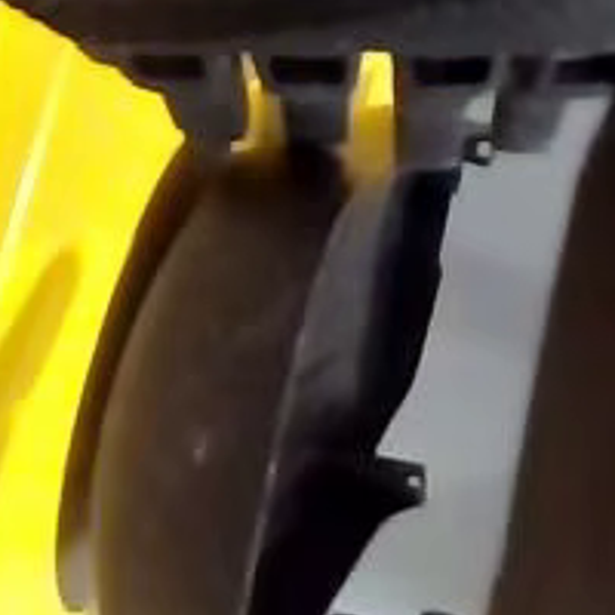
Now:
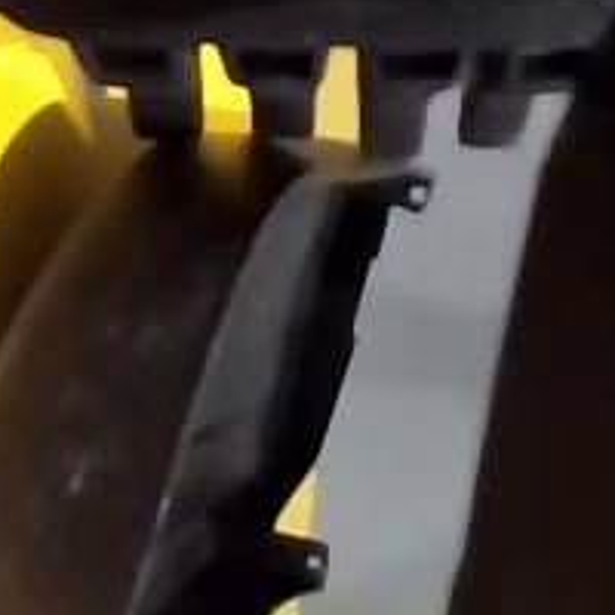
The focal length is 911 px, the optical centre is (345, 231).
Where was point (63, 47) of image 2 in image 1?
hidden
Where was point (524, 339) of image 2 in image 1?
on the gripper
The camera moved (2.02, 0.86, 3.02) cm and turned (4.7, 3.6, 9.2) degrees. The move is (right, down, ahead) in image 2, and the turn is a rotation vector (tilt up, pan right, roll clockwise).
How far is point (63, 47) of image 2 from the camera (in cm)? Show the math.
Same point in image 1: hidden, so can't triangulate
Estimated depth ≈ 17.5 cm
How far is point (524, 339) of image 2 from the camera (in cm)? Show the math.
Same point in image 1: it moves with the camera, so can't triangulate
Estimated depth ≈ 6.3 cm
